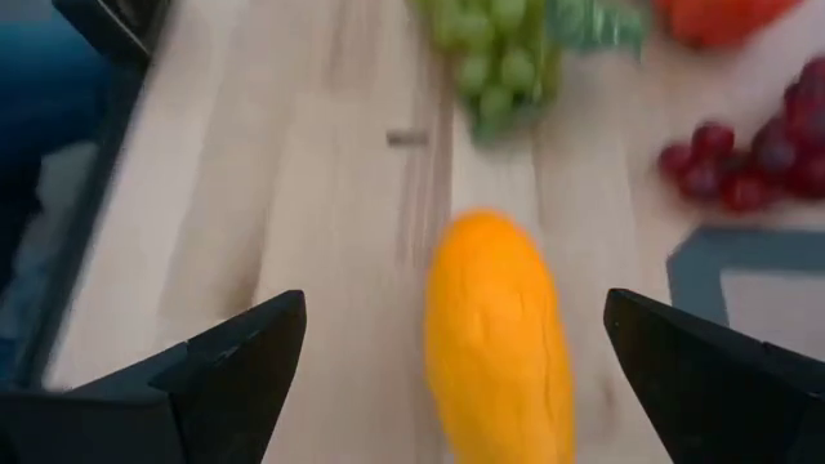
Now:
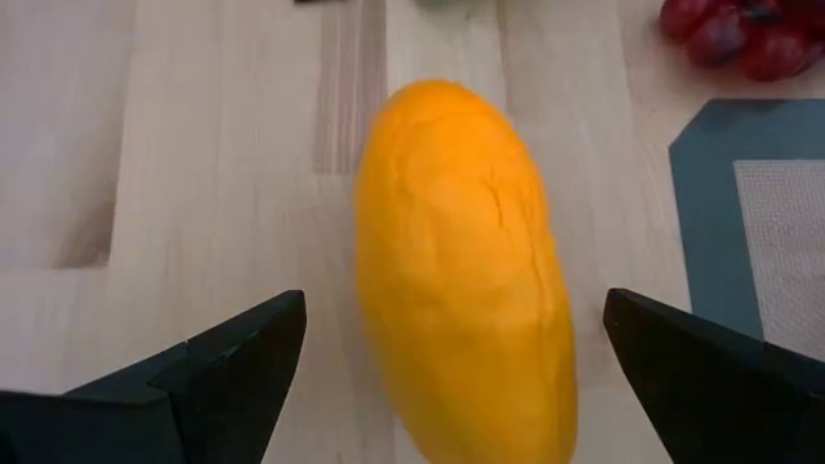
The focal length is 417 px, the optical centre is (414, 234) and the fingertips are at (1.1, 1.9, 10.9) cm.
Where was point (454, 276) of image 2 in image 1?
[491, 346]
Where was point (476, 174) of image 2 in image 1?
[509, 281]
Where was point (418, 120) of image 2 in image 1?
[472, 242]
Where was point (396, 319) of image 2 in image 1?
[451, 374]
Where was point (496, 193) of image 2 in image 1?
[522, 295]
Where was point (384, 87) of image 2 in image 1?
[449, 207]
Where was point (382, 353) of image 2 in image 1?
[440, 395]
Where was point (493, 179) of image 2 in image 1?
[520, 286]
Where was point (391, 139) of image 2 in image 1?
[455, 254]
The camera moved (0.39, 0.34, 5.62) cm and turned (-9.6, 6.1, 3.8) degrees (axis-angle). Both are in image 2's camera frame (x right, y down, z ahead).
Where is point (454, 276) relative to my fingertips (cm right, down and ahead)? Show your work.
Same point in image 1: (491, 346)
Lens distortion: small
With the camera's turn undone = (491, 346) rotated by (9.6, -6.1, -3.8) degrees = (449, 269)
Shift in y = 269 - 276 = -7 px, too small to triangulate
Depth: about 8.6 cm
Right of the camera = (x - centre x) * depth / focal length = (454 - 414) * 8.6 / 417 = 0.8 cm
Down from the camera = (y - centre y) * depth / focal length = (276 - 234) * 8.6 / 417 = 0.9 cm
From the fingertips = (right, down, depth) - fingertips = (0.8, 0.9, 8.6) - (1.1, 1.9, 10.9) = (-0.3, -1.0, -2.3) cm
Between the fingers? maybe
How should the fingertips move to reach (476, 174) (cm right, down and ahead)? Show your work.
Same point in image 1: (509, 281)
Lens distortion: small
With the camera's turn undone = (509, 281) rotated by (9.6, -6.1, -3.8) degrees = (463, 206)
Shift in y = 206 - 174 = 32 px
Pixels from centre = 206 - 234 = -28 px
Depth = (focal length * move down - pixels from centre * move ahead) / shift = (417 * 0.34 - (-28) * 5.62) / 32 = (141.78 - (-157.36)) / 32 = 299.14 / 32 = 9.3 cm
Right of the camera = (x - centre x) * depth / focal length = (476 - 414) * 9.3 / 417 = 1.4 cm
Down from the camera = (y - centre y) * depth / focal length = (174 - 234) * 9.3 / 417 = -1.3 cm
From the fingertips = (right, down, depth) - fingertips = (1.4, -1.3, 9.3) - (1.1, 1.9, 10.9) = (0.3, -3.2, -1.6) cm
Between the fingers? no
